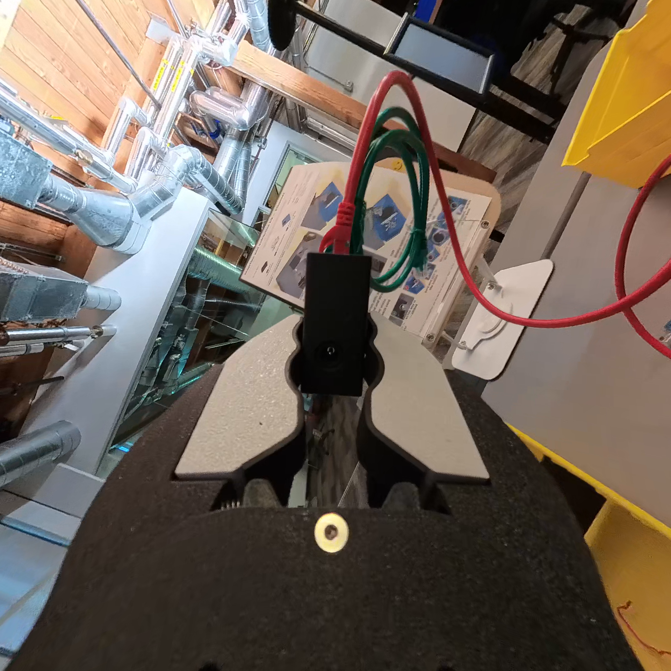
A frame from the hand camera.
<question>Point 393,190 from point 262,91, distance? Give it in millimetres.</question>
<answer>3354 millimetres</answer>
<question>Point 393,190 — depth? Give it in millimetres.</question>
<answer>486 millimetres</answer>
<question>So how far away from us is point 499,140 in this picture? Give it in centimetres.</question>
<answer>313.3 centimetres</answer>
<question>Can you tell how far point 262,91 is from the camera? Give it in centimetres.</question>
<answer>285.5 centimetres</answer>
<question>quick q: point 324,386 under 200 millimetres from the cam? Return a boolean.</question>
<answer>True</answer>
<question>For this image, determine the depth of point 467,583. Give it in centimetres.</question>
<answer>4.4 centimetres</answer>
